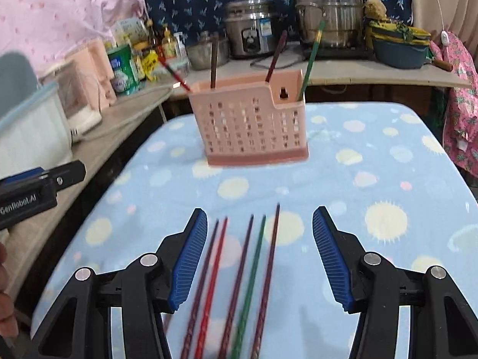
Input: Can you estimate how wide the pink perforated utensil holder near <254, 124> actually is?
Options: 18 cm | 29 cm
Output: 18 cm
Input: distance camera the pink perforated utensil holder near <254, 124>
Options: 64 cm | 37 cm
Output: 37 cm
